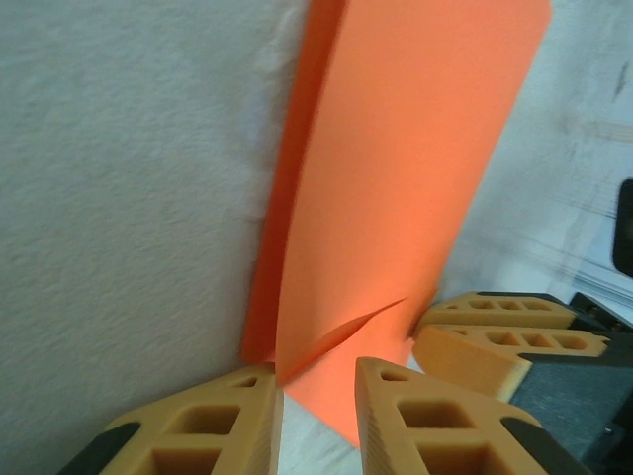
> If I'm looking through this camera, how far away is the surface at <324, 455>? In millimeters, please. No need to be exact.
150 mm
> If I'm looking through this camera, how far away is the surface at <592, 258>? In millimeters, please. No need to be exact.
574 mm
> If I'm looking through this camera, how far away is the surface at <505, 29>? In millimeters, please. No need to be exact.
117 mm
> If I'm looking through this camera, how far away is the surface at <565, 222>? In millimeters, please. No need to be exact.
323 mm
